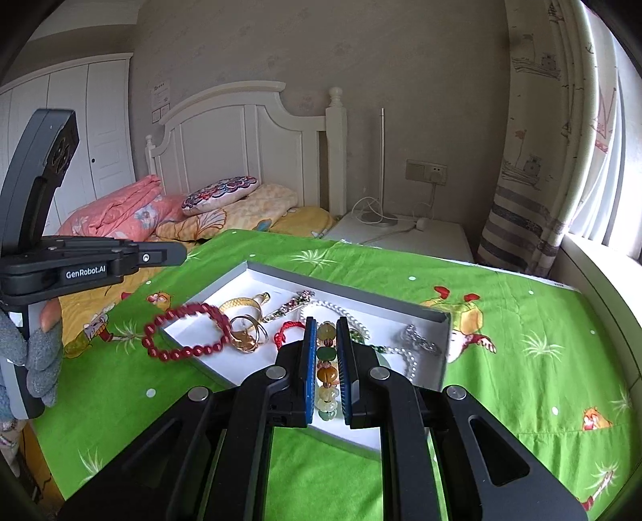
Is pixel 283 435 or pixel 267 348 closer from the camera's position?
pixel 283 435

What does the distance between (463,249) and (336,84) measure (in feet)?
2.783

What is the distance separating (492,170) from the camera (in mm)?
786

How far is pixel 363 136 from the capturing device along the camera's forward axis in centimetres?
94.0

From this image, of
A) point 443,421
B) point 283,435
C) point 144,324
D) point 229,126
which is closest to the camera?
point 443,421

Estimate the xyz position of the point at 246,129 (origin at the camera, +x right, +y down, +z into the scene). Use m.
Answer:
(-0.387, -0.686, 1.075)

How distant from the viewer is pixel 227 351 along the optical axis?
24.4 centimetres

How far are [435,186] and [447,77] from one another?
485mm

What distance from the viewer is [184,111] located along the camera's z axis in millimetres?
1131

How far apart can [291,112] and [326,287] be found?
1.019 metres

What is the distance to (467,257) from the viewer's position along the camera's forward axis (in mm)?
709

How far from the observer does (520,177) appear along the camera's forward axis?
52.2 cm

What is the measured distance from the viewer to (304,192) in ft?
3.730

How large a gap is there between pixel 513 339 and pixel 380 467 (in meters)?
0.225

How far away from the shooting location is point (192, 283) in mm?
362

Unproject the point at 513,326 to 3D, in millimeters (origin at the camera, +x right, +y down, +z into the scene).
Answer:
(254, 81, 250)

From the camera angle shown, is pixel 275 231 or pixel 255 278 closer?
pixel 255 278

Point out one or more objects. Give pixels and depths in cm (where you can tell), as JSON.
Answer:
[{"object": "white tray", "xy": [437, 320], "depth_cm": 25.4}, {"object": "multicolour stone bracelet", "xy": [326, 372]}]
